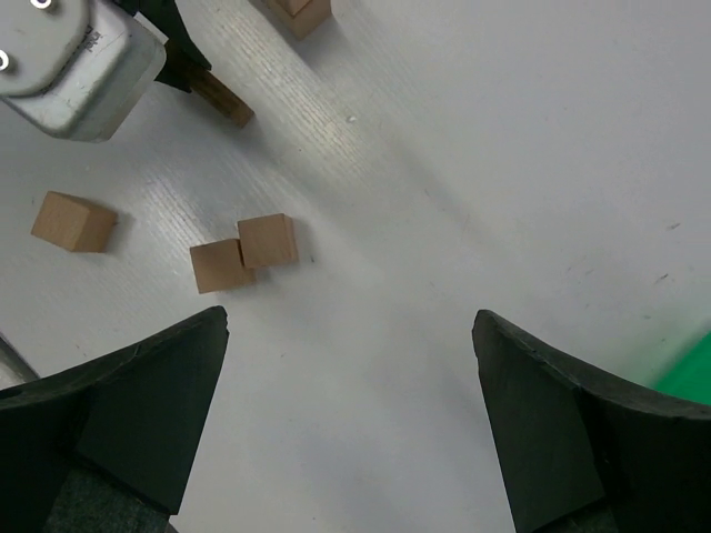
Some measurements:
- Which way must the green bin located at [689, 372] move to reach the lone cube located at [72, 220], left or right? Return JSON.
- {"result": "left"}
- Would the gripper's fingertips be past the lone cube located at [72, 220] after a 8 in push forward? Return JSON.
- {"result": true}
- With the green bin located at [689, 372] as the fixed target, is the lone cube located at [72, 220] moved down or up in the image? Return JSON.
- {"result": "down"}
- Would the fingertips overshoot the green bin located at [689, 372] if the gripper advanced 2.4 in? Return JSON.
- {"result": true}
